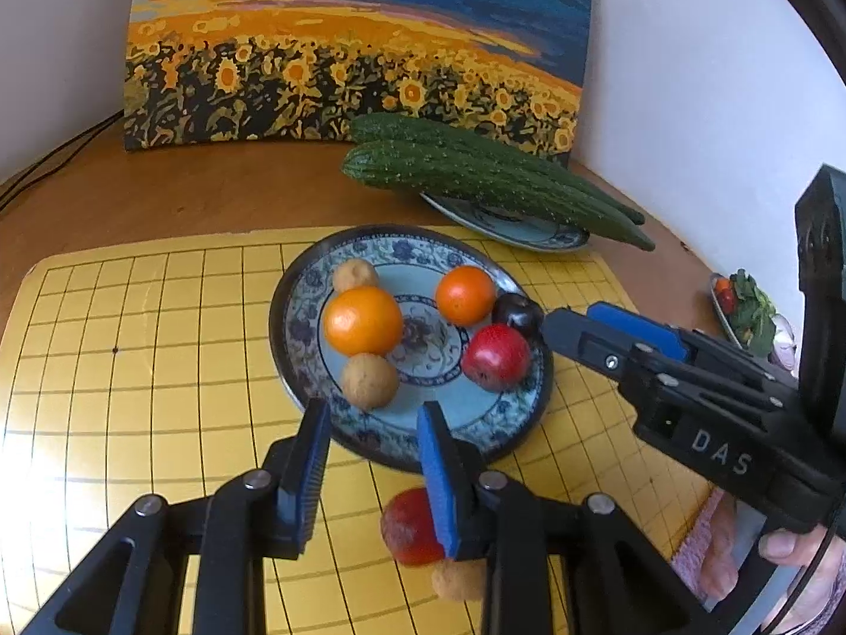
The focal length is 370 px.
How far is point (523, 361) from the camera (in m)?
0.160
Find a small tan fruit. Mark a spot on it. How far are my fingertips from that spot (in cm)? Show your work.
Where the fingertips would meet: at (371, 410), depth ≈ 13.1 cm
Small tan fruit: at (368, 381), depth ≈ 14.3 cm
Ahead = object depth − fingertip depth = 14.3 − 13.1 = 1.2 cm
Right of the fingertips ≈ -0.2 cm
Down from the fingertips ≈ -0.8 cm
Total distance = √(ahead² + right² + down²) = √(1.2² + (-0.2)² + (-0.8)²) = 1.5 cm
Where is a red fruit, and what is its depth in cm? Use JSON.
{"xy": [407, 531], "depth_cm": 10.9}
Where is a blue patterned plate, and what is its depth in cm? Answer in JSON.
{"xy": [410, 258], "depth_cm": 22.2}
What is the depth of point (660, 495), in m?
0.154
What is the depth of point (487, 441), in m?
0.154
